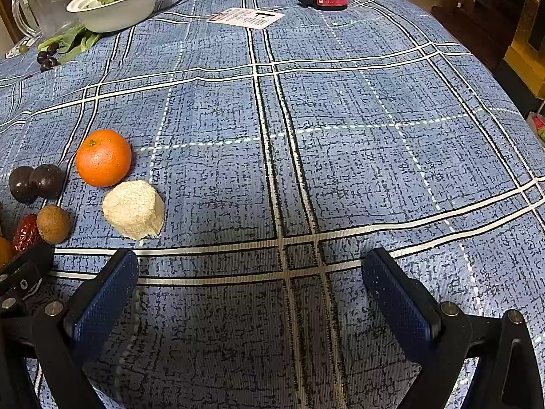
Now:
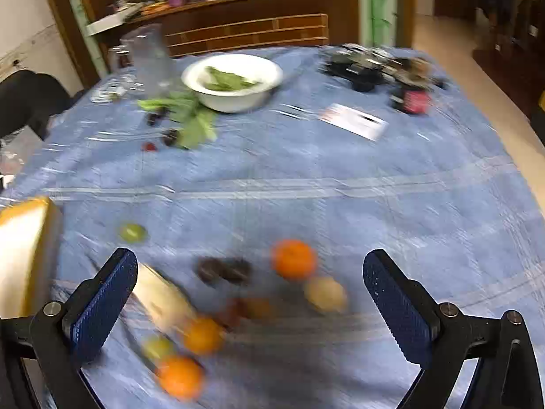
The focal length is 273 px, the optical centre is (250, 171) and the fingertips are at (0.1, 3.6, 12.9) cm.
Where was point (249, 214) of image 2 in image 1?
[90, 120]
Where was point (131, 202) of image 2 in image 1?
out of view
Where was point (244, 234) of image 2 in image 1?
[76, 142]
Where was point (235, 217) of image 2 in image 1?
[75, 126]
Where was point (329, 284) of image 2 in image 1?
[135, 184]
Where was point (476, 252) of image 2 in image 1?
[416, 145]
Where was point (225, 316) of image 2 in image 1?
[17, 236]
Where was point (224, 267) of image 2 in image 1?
[33, 177]
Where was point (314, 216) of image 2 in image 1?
[156, 109]
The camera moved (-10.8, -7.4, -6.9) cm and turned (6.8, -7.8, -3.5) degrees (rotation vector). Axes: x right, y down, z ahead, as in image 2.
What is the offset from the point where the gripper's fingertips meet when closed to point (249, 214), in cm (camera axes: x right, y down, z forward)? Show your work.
Same point in image 1: (90, 120)
Lens distortion: too large to triangulate
Depth ≈ 29.0 cm
Right of the camera = (x - centre x) × depth / focal length = (249 - 250) × 29.0 / 273 = -0.1 cm
Down from the camera = (y - centre y) × depth / focal length = (214 - 171) × 29.0 / 273 = 4.6 cm
Offset = (right, down, depth) - fingertips = (-0.1, 4.6, 29.0) - (0.1, 3.6, 12.9) = (-0.2, 1.0, 16.1) cm
If I closed now, would that point be between the fingertips? no
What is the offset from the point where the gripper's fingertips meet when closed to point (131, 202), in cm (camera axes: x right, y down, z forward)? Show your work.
Same point in image 1: out of view, so can't triangulate
Depth ≈ 32.7 cm
Right of the camera ≈ -15.2 cm
Down from the camera ≈ 4.0 cm
Offset = (right, down, depth) - fingertips = (-15.2, 4.0, 32.7) - (0.1, 3.6, 12.9) = (-15.3, 0.4, 19.8) cm
If I closed now, would that point be between the fingertips? no
